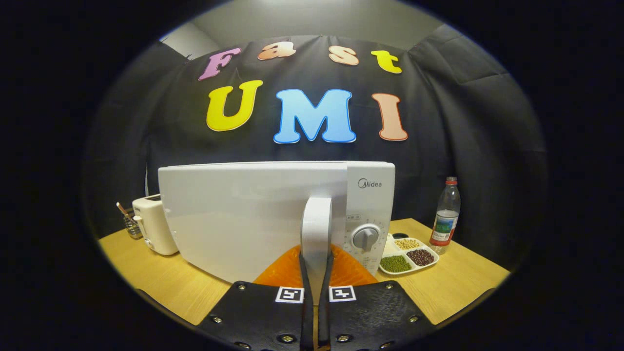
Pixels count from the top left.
> Please report the distance between the lens and the point at 416,165. Use centimetres.
65.4 centimetres.
> Find the depth of the round grey knob @ 366,237. Use centimetres.
19.1 centimetres.
> What is the distance between the camera and the point at 438,171 in centimetres?
63.7 centimetres.
> Compare the point at 250,113 with the white microwave @ 234,214: which one is closer to the camera?
The white microwave @ 234,214.
> Estimate, in the real 3D scene, the distance from the point at 250,113 to the white microwave @ 234,214. Use centimetres.
64.5 centimetres.
